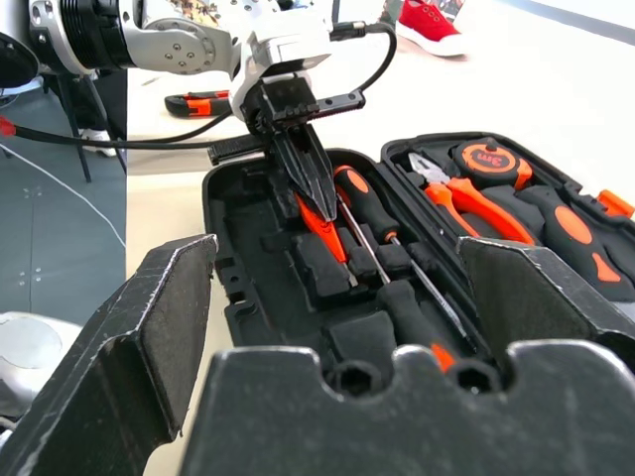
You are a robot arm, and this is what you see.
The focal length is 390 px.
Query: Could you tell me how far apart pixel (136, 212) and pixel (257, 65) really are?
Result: 14.7 cm
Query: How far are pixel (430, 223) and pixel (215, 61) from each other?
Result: 20.6 cm
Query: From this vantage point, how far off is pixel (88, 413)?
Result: 5.4 cm
